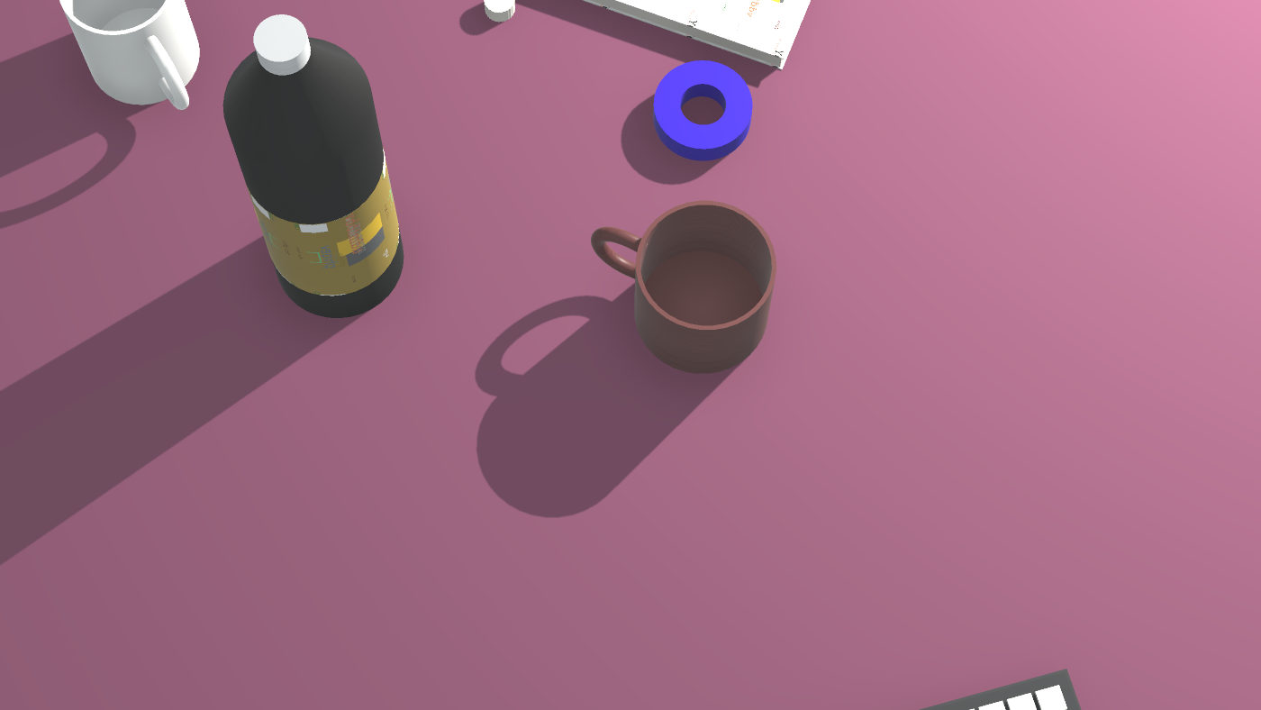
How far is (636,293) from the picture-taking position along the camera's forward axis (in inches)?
59.77

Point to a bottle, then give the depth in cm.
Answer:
(315,169), 135.0 cm

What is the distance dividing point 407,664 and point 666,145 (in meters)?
0.41

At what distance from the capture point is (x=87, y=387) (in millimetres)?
1543

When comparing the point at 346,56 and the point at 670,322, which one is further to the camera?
the point at 670,322

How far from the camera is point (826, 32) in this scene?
164.6 cm

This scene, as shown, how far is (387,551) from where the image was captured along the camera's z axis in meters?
1.50

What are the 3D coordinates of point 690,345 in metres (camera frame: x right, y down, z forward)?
(0.039, -0.006, 1.506)

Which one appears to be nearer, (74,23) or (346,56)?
(346,56)

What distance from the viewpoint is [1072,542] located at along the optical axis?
4.961 ft

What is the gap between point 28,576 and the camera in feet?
4.91

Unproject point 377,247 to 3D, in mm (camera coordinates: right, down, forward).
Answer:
(-164, -70, 1493)

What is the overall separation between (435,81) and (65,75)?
261 mm

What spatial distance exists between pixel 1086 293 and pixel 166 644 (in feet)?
2.16

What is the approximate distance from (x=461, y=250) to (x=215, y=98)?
0.21 metres

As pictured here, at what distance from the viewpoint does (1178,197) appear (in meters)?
1.60

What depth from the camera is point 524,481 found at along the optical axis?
152.3 cm

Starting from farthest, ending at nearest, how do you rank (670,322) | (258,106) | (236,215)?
(236,215) > (670,322) > (258,106)
